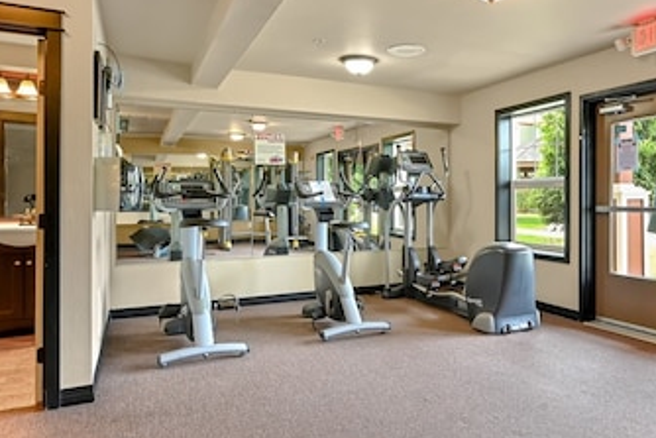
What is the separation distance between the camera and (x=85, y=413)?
127 inches

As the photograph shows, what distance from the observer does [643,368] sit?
10.7 feet

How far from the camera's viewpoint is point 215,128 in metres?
7.56

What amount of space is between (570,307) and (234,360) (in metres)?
3.02

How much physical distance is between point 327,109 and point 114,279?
104 inches

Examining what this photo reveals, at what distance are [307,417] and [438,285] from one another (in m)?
3.24

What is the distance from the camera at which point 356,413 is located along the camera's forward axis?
291 cm

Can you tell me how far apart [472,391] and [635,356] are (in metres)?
1.40

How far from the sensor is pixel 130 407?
3261 millimetres

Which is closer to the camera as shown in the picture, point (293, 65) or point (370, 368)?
point (370, 368)

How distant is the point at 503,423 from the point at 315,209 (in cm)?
295

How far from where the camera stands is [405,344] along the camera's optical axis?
13.7 feet

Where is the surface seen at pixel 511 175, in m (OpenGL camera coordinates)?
(2.08, 0.49, -5.67)

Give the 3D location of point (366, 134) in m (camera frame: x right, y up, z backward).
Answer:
(0.57, 1.16, -7.22)

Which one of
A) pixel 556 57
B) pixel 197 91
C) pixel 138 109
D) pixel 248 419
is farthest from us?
pixel 138 109

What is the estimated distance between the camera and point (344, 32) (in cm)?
409

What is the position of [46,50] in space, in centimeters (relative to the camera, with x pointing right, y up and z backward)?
(-148, 94, -324)

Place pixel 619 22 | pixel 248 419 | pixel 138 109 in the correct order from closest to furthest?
pixel 248 419 < pixel 619 22 < pixel 138 109

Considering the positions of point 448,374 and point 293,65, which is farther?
point 293,65

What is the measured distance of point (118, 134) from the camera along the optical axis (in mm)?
5918

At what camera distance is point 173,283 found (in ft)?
19.1

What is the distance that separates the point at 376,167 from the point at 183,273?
2.41 meters

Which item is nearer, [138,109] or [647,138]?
[647,138]
